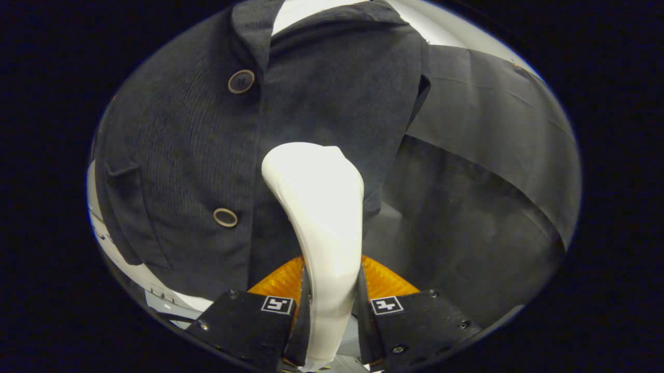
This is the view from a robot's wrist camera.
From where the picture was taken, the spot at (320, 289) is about 10.0cm away.
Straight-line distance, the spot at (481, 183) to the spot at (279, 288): 56.9cm.
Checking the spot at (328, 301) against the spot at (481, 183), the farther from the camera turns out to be the spot at (481, 183).
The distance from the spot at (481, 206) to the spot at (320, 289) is 53.7cm.
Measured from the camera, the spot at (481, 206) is 38.0cm away.
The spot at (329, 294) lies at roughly 9.9cm from the camera.
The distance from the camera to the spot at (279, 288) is 8.4cm.
